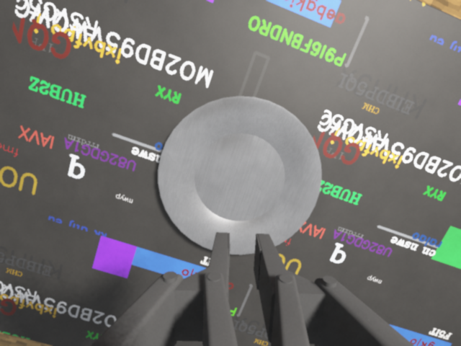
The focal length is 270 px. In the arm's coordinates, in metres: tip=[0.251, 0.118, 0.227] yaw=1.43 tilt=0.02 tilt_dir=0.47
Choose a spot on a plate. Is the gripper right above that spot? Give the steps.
Plate: at (240, 173)
Going straight down, the gripper lands at: (231, 162)
Gap right in the picture ≈ 0.012 m
Gap up in the picture ≈ -0.013 m
Picture right, in the arm's axes = (cos(yaw), sin(yaw)) = (cos(1.43), sin(1.43)) = (0.140, 0.990)
Picture up, in the arm's axes = (-sin(yaw), cos(yaw)) = (-0.990, 0.140)
Move = gap right × picture right + gap up × picture up = 0.012 × (0.140, 0.990) + (-0.013) × (-0.990, 0.140) = (0.015, 0.010) m
Goal = tip + move = (0.251, 0.118) + (0.015, 0.010) = (0.266, 0.128) m
Length of the move = √(0.015² + 0.010²) = 0.018 m
Lined up (within 0.02 m)? 0.018 < 0.02, so yes
